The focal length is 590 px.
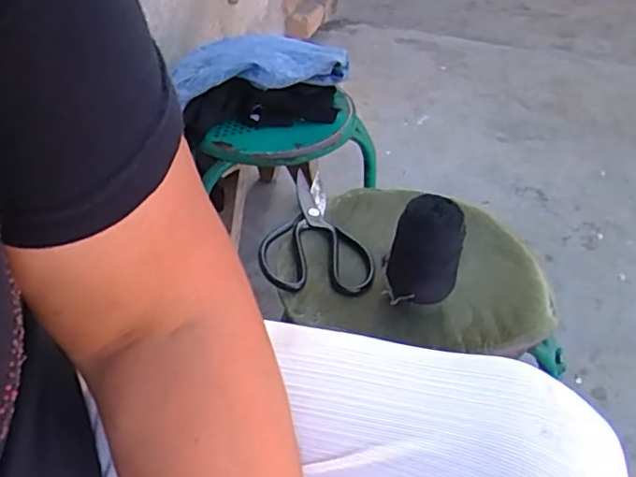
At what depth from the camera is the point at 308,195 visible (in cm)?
70.1

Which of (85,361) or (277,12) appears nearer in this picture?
(85,361)

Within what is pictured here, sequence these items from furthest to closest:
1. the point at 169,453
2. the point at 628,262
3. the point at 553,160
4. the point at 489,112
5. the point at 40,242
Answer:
the point at 489,112, the point at 553,160, the point at 628,262, the point at 169,453, the point at 40,242

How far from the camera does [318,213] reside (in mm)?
673

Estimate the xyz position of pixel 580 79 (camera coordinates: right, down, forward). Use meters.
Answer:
(0.671, -0.406, 1.507)

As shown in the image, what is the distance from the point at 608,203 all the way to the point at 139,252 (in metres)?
1.110

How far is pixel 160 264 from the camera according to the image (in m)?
0.198

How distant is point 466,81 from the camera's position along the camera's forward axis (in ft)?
4.873

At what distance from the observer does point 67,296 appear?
195 mm

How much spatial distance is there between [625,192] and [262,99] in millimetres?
763

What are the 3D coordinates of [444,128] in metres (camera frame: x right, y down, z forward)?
(0.288, -0.249, 1.337)

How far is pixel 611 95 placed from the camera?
4.738ft

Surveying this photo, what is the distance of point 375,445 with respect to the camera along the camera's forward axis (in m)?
0.263

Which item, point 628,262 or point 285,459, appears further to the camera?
point 628,262

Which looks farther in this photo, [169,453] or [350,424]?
[350,424]

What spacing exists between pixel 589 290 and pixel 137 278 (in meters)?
0.884

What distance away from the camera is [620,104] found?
1.422m

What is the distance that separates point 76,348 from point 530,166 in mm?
1156

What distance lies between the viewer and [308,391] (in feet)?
0.908

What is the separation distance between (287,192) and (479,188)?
1.260ft

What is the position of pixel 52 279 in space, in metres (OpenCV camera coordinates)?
(-0.083, 0.013, 0.184)

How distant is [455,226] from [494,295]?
112 mm

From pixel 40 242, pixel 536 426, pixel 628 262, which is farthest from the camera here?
pixel 628 262
